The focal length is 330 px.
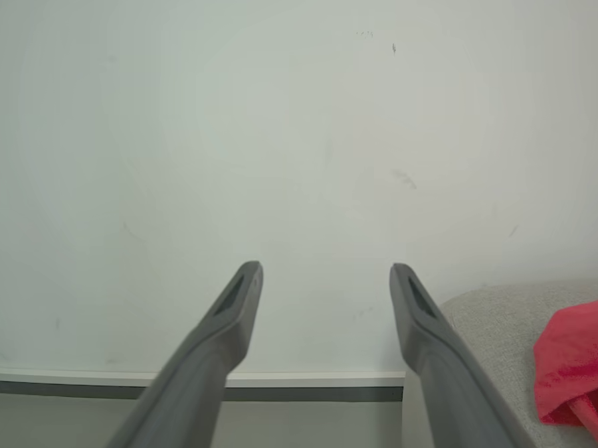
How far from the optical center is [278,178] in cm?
47.0

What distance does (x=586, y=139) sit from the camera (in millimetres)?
390

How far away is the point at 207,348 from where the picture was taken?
7.5cm

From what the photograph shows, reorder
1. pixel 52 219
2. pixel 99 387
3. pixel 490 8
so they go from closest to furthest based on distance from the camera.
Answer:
pixel 490 8
pixel 52 219
pixel 99 387

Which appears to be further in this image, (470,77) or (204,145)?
(204,145)

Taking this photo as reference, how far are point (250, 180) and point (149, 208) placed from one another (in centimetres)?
16.6

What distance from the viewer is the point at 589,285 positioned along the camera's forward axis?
12.11 inches

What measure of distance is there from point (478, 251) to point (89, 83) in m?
0.591

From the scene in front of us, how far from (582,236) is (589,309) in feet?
1.037

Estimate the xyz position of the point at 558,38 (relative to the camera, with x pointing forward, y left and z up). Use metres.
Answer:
(0.360, -0.304, 0.220)

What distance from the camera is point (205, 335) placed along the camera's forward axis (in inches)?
3.08

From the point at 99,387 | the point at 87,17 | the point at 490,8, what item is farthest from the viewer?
the point at 99,387

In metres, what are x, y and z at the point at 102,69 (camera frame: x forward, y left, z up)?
(0.452, 0.253, 0.199)

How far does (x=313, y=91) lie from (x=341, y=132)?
2.40 inches

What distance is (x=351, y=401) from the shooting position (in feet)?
1.964

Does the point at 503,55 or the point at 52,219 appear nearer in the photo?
the point at 503,55

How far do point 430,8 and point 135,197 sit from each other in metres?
0.467

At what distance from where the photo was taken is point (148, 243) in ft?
1.760

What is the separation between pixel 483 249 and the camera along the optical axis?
18.23 inches

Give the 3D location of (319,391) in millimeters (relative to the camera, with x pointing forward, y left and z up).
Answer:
(603, -37, -325)

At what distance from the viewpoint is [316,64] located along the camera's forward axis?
1.355ft

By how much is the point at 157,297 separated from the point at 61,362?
0.299 m

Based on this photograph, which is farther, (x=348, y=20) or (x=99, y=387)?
(x=99, y=387)
